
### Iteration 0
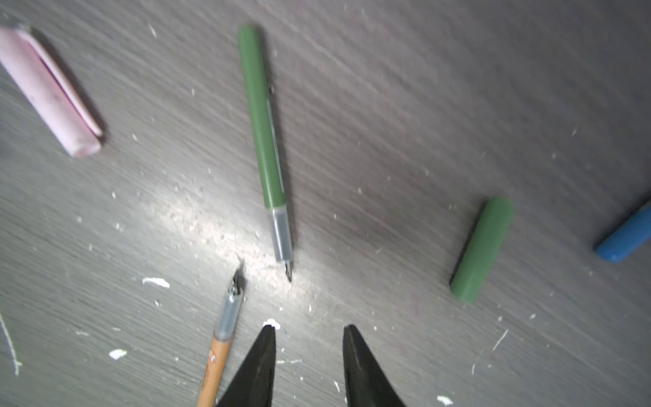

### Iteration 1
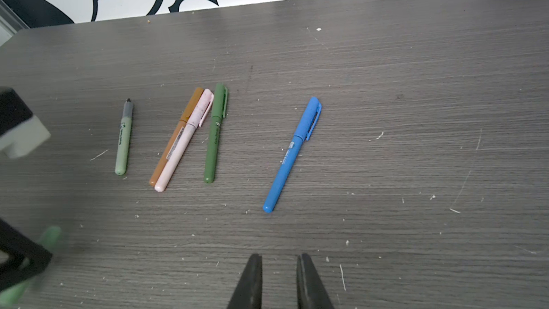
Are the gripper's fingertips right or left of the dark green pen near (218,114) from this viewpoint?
right
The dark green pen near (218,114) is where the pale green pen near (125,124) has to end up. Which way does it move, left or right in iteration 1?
right
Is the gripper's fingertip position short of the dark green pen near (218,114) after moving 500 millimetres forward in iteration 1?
Nope.
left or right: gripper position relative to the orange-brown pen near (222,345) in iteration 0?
right
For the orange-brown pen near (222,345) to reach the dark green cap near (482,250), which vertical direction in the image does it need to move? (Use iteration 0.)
up
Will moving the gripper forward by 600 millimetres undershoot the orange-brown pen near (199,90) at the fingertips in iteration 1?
Nope.
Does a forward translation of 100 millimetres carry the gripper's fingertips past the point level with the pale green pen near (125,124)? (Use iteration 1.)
Nope.
